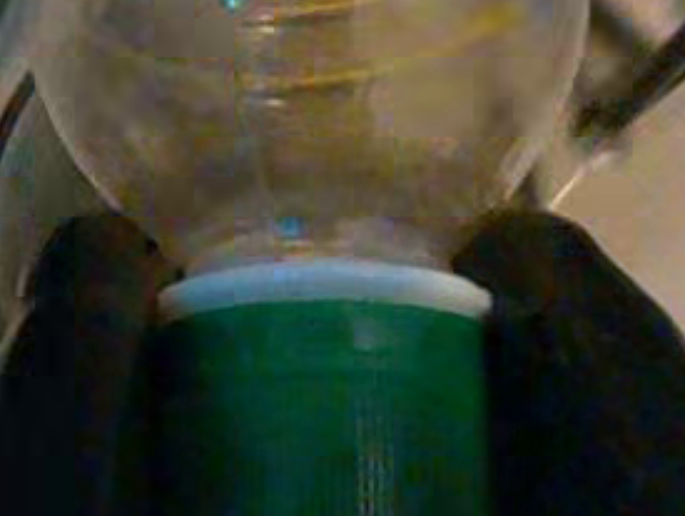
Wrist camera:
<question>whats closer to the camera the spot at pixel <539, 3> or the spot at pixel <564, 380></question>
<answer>the spot at pixel <564, 380></answer>
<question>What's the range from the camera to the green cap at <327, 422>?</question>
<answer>about 7.4 cm</answer>
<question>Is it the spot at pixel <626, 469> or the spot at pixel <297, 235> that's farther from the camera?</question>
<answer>the spot at pixel <297, 235></answer>
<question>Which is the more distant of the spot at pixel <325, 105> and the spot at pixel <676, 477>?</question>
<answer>the spot at pixel <325, 105></answer>
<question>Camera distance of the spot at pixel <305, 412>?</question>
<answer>about 7.4 cm</answer>
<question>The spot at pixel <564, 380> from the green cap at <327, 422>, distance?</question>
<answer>about 1.7 cm</answer>
